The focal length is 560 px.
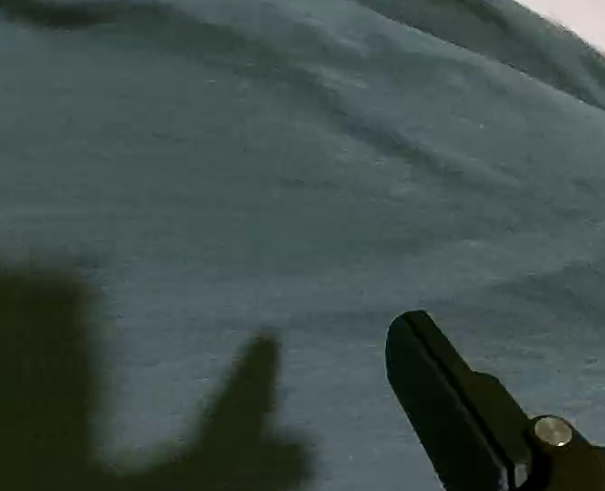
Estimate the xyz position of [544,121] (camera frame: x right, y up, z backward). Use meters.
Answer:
(0.075, 0.034, -0.154)

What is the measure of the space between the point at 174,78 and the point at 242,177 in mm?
29

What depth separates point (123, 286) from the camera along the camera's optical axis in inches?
5.06

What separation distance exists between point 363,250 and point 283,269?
22 mm

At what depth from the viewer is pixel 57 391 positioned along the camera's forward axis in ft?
0.407

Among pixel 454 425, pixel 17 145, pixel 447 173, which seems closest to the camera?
pixel 454 425

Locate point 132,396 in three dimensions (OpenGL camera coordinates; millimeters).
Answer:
(-40, -39, -130)

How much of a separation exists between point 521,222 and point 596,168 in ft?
0.118

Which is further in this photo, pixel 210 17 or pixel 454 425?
pixel 210 17

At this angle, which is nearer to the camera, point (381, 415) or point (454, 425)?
point (454, 425)

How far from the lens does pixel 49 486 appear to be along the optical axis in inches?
4.84

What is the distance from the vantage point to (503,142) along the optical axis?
0.152m

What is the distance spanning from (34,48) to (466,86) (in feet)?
0.385

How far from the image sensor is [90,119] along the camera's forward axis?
0.408ft

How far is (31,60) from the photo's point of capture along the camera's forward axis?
12.0 cm

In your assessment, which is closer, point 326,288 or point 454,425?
point 454,425

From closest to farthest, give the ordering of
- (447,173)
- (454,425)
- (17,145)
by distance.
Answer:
(454,425), (17,145), (447,173)

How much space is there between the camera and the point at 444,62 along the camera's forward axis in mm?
145

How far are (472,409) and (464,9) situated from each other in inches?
4.37

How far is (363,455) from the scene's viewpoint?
14.6 centimetres

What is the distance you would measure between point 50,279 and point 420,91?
0.353 feet

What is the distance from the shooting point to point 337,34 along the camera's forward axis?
0.455 feet

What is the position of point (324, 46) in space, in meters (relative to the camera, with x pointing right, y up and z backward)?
(0.007, 0.051, -0.137)
